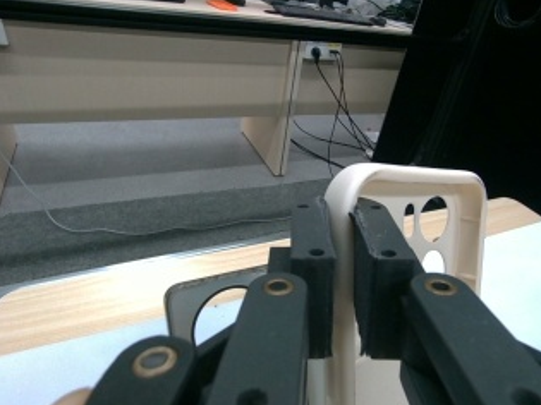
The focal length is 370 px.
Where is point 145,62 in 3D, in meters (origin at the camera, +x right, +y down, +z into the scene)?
(-0.466, -0.525, 1.444)

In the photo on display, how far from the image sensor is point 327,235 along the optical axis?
88 millimetres

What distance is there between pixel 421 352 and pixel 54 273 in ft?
4.805

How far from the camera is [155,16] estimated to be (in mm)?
1025

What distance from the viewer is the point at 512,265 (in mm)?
476

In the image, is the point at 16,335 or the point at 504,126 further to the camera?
the point at 504,126

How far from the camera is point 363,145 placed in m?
2.197

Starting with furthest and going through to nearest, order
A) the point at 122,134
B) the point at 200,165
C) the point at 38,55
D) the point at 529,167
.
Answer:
the point at 122,134, the point at 200,165, the point at 38,55, the point at 529,167

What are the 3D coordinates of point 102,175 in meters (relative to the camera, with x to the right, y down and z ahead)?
(-0.775, -0.124, 1.806)

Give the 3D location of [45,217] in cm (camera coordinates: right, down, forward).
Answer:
(-87.2, 5.7, 153.4)

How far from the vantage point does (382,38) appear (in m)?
1.270

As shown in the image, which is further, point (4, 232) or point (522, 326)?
point (4, 232)

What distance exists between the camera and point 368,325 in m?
0.081

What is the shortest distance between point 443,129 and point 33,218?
1.623 meters

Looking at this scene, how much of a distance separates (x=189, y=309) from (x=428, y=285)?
0.585ft

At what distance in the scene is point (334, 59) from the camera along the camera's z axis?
1.597m

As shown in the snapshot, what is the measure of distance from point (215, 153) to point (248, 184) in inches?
13.76

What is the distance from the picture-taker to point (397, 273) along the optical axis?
7.6 cm

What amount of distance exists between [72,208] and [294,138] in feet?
4.197

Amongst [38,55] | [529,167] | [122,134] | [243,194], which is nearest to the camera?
[529,167]

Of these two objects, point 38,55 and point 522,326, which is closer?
point 522,326

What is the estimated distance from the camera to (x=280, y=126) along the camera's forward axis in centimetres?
179.4

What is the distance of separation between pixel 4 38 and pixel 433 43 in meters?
1.430
